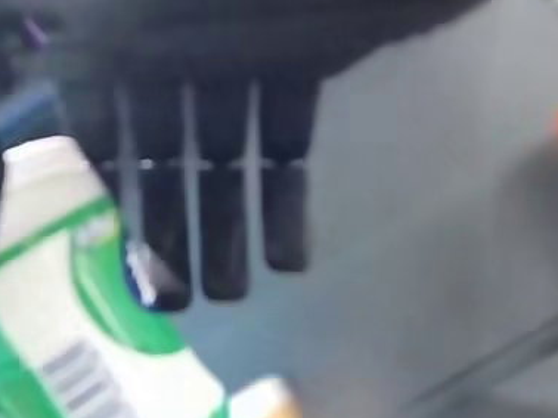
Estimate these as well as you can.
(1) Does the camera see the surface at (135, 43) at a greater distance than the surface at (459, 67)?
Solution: No
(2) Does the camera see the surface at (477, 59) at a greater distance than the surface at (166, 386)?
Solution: Yes
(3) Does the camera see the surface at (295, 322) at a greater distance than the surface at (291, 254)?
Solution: Yes
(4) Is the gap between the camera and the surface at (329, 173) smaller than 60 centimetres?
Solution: Yes
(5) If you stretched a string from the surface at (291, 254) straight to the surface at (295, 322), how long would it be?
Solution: 30.3 centimetres
